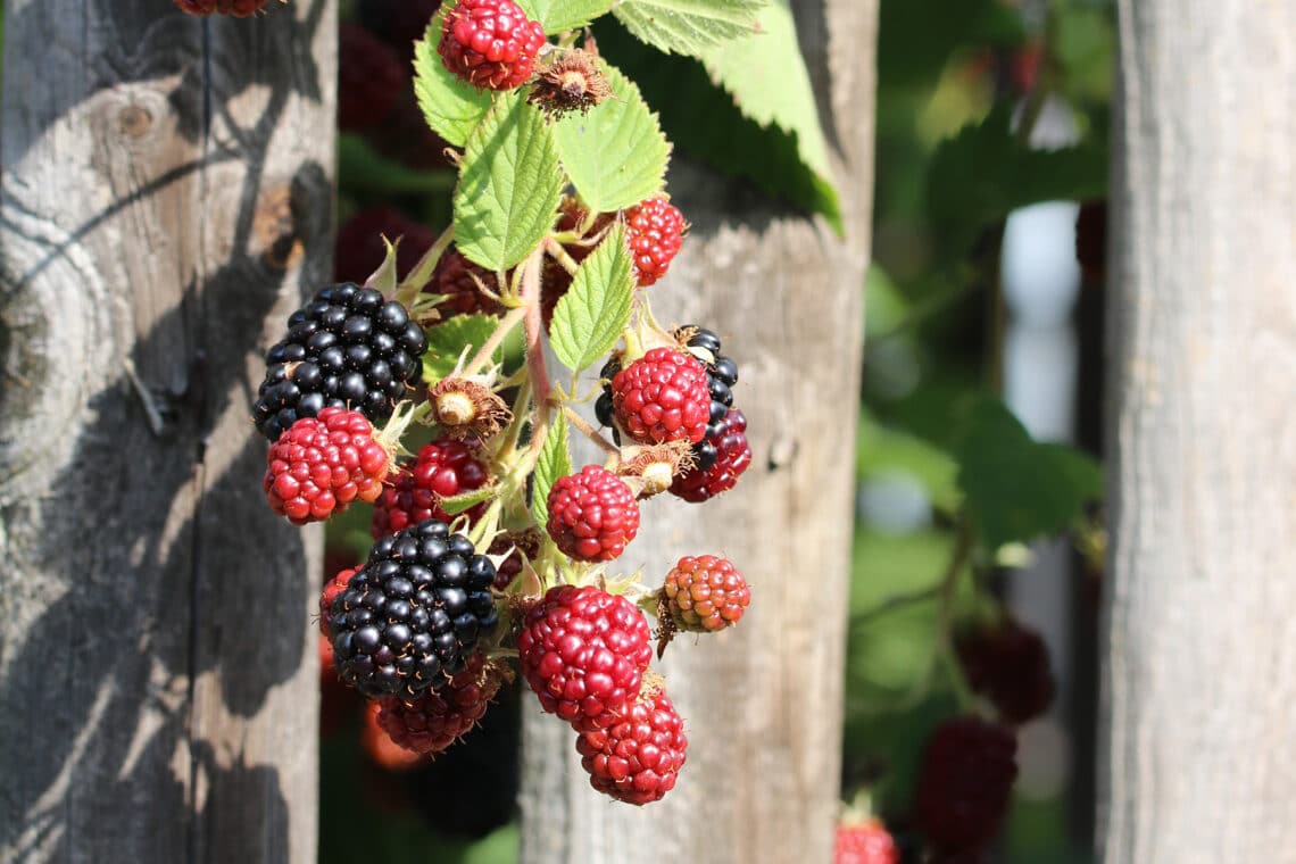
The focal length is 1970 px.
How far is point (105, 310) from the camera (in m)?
0.30
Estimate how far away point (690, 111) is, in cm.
32.8
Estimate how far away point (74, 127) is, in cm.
30.2
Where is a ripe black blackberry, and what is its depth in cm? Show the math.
Location: (413, 613)
Endpoints: (354, 687), (468, 540)
Apparent span = √((468 - 354)² + (687 - 540)²) = 186 px
True span ≈ 2.2 cm
Depth = focal length · true span / apparent span = 1970 · 2.2 / 186 = 23.3 cm
